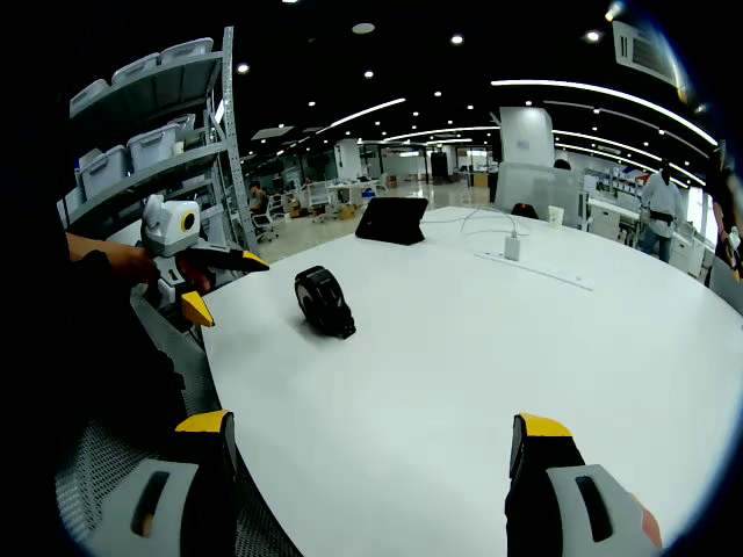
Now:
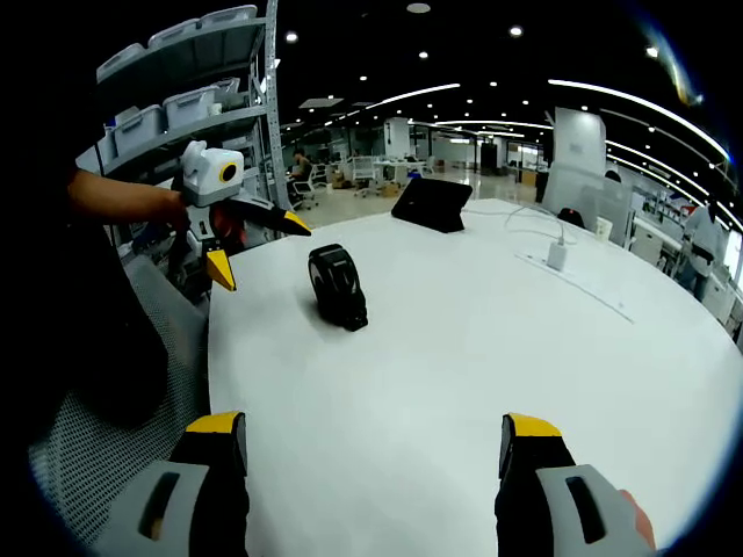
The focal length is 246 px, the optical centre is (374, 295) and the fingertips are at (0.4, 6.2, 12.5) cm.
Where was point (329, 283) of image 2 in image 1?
[318, 300]
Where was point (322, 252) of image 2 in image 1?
[308, 274]
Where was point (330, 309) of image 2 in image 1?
[321, 322]
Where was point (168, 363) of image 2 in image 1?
[183, 392]
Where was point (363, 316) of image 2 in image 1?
[351, 325]
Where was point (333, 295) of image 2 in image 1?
[322, 310]
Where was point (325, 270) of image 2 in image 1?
[313, 289]
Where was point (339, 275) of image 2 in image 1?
[326, 292]
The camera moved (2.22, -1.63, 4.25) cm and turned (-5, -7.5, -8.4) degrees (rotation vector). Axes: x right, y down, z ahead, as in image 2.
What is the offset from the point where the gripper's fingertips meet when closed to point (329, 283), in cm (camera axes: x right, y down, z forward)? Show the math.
Match in image 1: (318, 300)
Lens distortion: small
Without the rotation = (318, 300) rotated by (5, 7.5, 8.4) degrees = (352, 273)
Shift in x = 352 - 329 = 23 px
Pixels from centre = 352 - 374 = -22 px
Depth = (focal length * move right - pixels from centre * move ahead) / shift = (246 * 2.22 - (-22) * 4.25) / 23 = (546.12 - (-93.5)) / 23 = 639.62 / 23 = 27.8 cm
Right of the camera = (x - centre x) * depth / focal length = (329 - 374) * 27.8 / 246 = -5.1 cm
Down from the camera = (y - centre y) * depth / focal length = (283 - 295) * 27.8 / 246 = -1.4 cm
Offset = (right, down, depth) - fingertips = (-5.1, -1.4, 27.8) - (0.4, 6.2, 12.5) = (-5.5, -7.6, 15.3) cm
Between the fingers? no
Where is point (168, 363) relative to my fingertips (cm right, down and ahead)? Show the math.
Match in image 1: (183, 392)
Lens distortion: noticeable, but triangulation still works here
Without the rotation = (183, 392) rotated by (5, 7.5, 8.4) degrees = (225, 338)
Shift in x = 225 - 168 = 57 px
Pixels from centre = 225 - 374 = -149 px
Depth = (focal length * move right - pixels from centre * move ahead) / shift = (246 * 2.22 - (-149) * 4.25) / 57 = (546.12 - (-633.25)) / 57 = 1179.37 / 57 = 20.7 cm
Right of the camera: about -24.2 cm
Down from the camera: about 8.1 cm
Offset = (right, down, depth) - fingertips = (-24.2, 8.1, 20.7) - (0.4, 6.2, 12.5) = (-24.6, 1.9, 8.2) cm
Between the fingers? no
